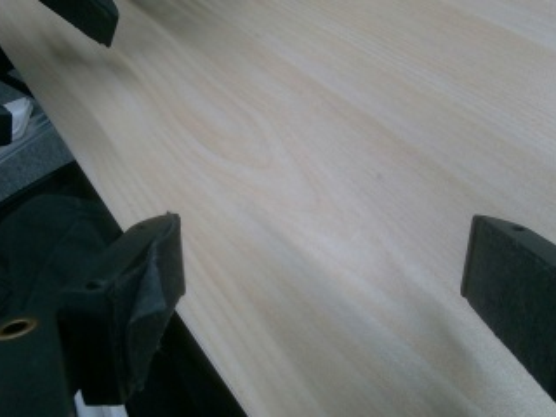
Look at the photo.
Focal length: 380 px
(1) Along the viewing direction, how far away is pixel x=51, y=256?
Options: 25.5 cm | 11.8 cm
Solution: 25.5 cm
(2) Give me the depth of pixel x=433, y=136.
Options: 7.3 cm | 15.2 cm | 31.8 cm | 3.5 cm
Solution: 15.2 cm
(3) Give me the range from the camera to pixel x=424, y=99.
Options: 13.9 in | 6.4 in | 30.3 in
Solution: 6.4 in
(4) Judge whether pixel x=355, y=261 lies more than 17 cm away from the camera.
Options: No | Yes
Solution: No
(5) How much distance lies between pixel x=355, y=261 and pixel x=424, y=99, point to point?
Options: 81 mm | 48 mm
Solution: 81 mm
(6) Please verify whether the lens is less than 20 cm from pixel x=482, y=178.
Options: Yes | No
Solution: Yes
